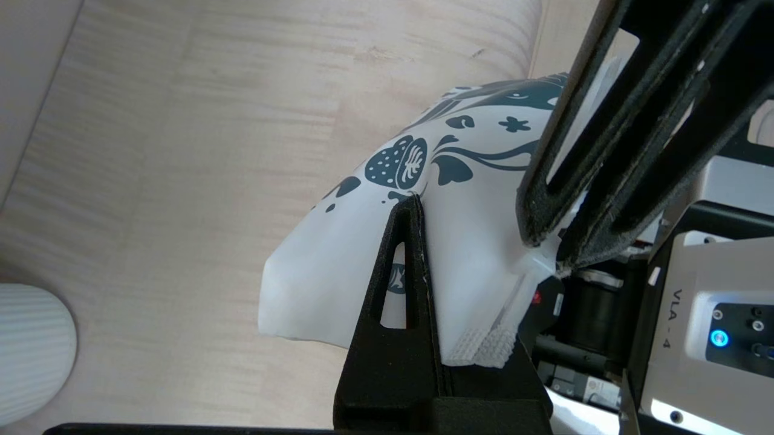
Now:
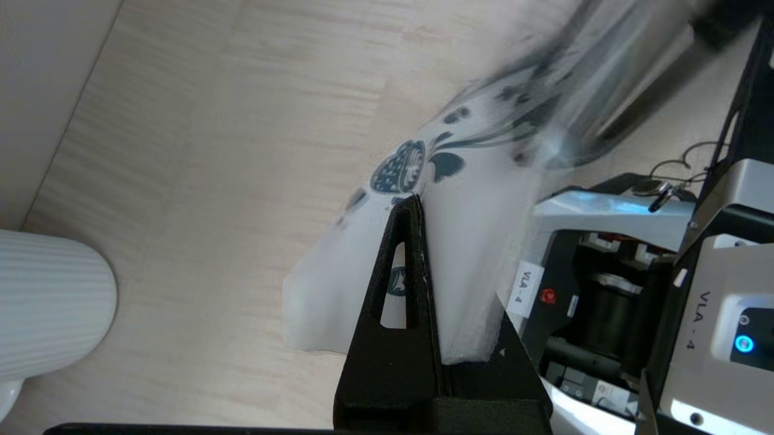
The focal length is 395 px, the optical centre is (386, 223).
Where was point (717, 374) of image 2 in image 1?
[693, 374]
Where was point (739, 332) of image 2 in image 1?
[713, 327]
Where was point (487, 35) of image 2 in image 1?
[439, 52]
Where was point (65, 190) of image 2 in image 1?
[18, 233]
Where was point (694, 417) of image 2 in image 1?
[674, 415]
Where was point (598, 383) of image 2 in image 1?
[589, 379]
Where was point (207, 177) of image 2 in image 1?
[164, 211]
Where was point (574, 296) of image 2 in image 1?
[559, 294]
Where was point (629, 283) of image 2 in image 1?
[613, 278]
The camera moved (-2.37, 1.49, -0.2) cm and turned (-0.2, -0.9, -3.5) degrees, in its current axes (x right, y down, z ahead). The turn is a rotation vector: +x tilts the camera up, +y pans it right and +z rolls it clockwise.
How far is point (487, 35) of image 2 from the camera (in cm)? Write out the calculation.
Same point in image 1: (439, 52)
Lens distortion: small
With the camera's turn undone = (439, 52) rotated by (0.2, 0.9, 3.5) degrees = (456, 54)
Disparity in x = 456 − 487 = -31 px
Pixels from centre = 456 − 386 = 70 px
Depth = (focal length × move right − pixels from centre × move ahead) / disparity = (395 × (-2.37) − 70 × (-0.2)) / (-31) = (-936.15 − (-14)) / (-31) = -922.15 / (-31) = 29.7 cm
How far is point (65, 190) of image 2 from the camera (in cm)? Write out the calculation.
Same point in image 1: (18, 233)
Lens distortion: small
With the camera's turn undone = (18, 233) rotated by (0.2, 0.9, 3.5) degrees = (30, 210)
Disparity in x = 30 − 65 = -35 px
Pixels from centre = 30 − 386 = -356 px
Depth = (focal length × move right − pixels from centre × move ahead) / disparity = (395 × (-2.37) − (-356) × (-0.2)) / (-35) = (-936.15 − 71.2) / (-35) = -1007.35 / (-35) = 28.8 cm
